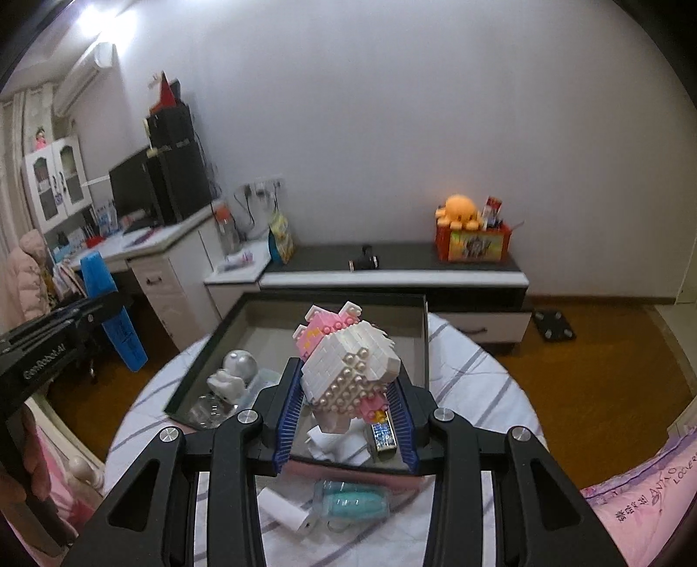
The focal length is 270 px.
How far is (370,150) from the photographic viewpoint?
1.08m

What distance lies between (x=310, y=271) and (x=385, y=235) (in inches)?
17.00

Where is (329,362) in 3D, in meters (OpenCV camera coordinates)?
(-0.005, 0.024, 0.098)

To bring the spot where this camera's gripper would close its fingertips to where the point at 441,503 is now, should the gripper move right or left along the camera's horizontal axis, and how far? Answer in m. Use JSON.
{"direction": "right", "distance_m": 0.020}

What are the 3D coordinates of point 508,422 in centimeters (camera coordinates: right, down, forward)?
(18.4, 13.7, 23.4)

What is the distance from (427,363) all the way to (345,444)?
11.9 centimetres

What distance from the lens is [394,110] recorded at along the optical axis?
0.94 metres

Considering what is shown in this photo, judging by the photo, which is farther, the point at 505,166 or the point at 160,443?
the point at 505,166

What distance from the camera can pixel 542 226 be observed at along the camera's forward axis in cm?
110.9

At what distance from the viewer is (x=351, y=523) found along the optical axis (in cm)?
18.0

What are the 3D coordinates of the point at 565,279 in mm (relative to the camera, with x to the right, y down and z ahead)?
(1383, -123, 1245)

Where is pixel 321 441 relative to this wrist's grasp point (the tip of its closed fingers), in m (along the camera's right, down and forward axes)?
(-0.019, 0.084, 0.076)

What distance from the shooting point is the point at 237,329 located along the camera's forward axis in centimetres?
38.9

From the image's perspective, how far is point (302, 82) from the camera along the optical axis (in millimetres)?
909

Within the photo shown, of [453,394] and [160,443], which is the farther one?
[453,394]

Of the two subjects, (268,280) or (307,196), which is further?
(307,196)

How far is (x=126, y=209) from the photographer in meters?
1.22

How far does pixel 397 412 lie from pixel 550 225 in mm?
1557

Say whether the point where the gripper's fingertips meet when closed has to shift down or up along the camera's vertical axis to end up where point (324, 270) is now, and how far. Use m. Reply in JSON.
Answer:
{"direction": "up", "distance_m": 0.162}

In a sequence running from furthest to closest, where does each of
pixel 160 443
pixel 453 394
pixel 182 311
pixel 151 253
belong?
pixel 182 311, pixel 151 253, pixel 453 394, pixel 160 443

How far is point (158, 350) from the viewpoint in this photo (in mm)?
1444

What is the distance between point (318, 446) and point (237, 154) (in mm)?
1383

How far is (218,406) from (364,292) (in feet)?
2.76

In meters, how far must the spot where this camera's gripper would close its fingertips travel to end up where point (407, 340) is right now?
0.25

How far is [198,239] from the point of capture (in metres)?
1.13

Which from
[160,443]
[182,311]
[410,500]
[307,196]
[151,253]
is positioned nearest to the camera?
[160,443]

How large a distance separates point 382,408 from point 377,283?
94.8cm
